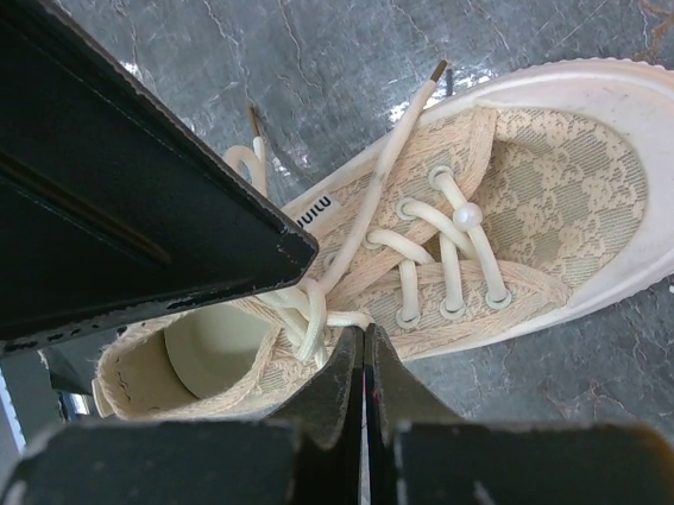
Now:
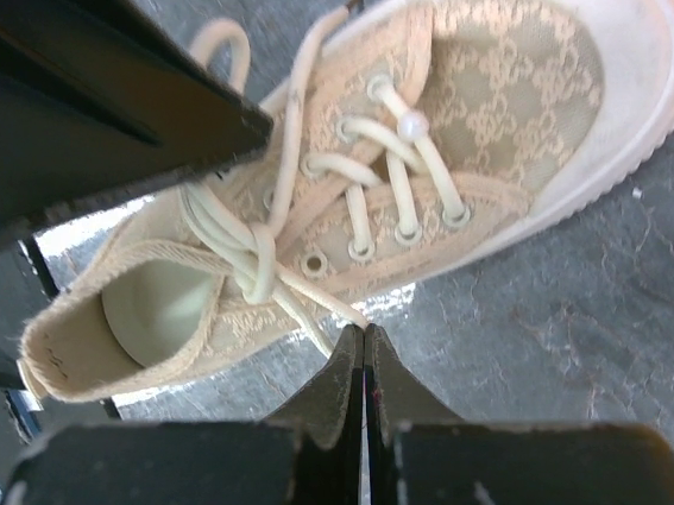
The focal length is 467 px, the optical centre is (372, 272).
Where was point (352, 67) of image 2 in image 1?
[418, 155]
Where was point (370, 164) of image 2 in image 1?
[423, 244]
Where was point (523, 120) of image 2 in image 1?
[569, 220]
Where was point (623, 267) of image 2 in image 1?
[654, 358]
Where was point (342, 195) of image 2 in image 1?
[396, 268]
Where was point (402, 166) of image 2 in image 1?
[453, 249]
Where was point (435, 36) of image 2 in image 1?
[496, 138]
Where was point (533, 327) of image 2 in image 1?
[560, 402]
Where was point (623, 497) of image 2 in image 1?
on the gripper
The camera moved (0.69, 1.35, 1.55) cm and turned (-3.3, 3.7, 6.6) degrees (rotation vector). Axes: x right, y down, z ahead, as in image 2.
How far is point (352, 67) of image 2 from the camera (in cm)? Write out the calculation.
Match in image 1: (418, 155)
Lens distortion: small
Corrected for the turn = (418, 155) rotated by (3.3, -3.7, -6.6) degrees = (373, 124)
Parallax in y = 124 - 67 = 57 px
Pixels from centre = 124 - 272 = -148 px
Depth = (focal length * move down - pixels from centre * move ahead) / parallax = (467 * 1.35 - (-148) * 1.55) / 57 = (630.45 - (-229.4)) / 57 = 859.85 / 57 = 15.1 cm
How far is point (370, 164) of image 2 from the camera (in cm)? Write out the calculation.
Match in image 1: (423, 244)
Lens distortion: small
Corrected for the turn = (423, 244) rotated by (3.3, -3.7, -6.6) degrees = (388, 213)
Parallax in y = 213 - 164 = 49 px
Pixels from centre = 213 - 272 = -59 px
Depth = (focal length * move down - pixels from centre * move ahead) / parallax = (467 * 1.35 - (-59) * 1.55) / 49 = (630.45 - (-91.45)) / 49 = 721.9 / 49 = 14.7 cm
